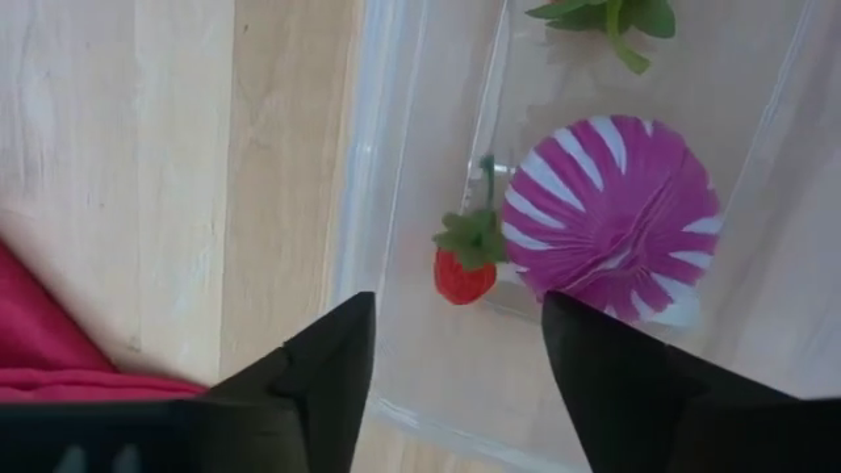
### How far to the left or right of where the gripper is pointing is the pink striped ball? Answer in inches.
right: 1.3 in

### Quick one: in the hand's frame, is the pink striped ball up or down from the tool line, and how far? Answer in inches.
up: 1.1 in

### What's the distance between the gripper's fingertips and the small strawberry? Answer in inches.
1.5 in

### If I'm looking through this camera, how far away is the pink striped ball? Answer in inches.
3.8 in

